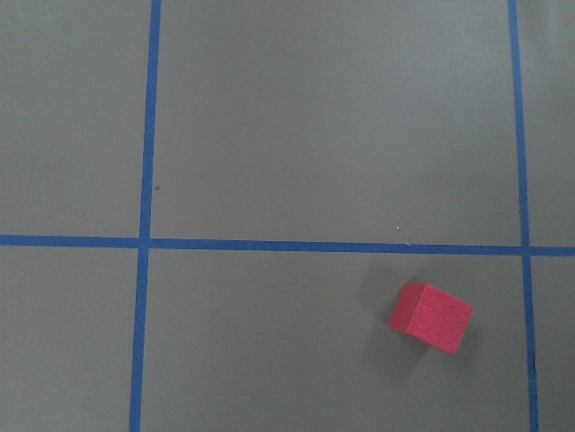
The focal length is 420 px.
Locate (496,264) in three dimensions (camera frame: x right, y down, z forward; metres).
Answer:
(0.220, 0.049, 0.440)

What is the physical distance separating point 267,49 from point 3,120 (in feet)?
0.867

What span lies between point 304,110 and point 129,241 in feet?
0.710

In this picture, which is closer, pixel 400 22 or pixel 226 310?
pixel 226 310

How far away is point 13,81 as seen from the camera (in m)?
0.398

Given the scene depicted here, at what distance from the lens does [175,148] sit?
0.410m

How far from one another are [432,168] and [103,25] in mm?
364

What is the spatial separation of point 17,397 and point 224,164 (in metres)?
0.285

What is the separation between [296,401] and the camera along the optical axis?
40.3 centimetres

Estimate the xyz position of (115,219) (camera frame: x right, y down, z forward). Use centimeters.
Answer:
(-16.4, 0.1, 39.8)

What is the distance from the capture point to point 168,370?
1.286 ft

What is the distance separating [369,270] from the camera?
16.65 inches

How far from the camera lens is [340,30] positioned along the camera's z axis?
441 mm

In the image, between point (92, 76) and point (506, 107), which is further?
point (506, 107)

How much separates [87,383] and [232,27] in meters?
0.373

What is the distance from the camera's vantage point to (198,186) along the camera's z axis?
41.0 centimetres

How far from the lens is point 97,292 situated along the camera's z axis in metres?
0.391

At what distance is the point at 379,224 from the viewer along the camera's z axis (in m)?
0.428

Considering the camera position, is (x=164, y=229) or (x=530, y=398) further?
(x=530, y=398)

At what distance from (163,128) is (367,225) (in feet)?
0.741

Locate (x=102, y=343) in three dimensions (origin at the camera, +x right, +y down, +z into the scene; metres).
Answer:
(-0.172, 0.117, 0.387)
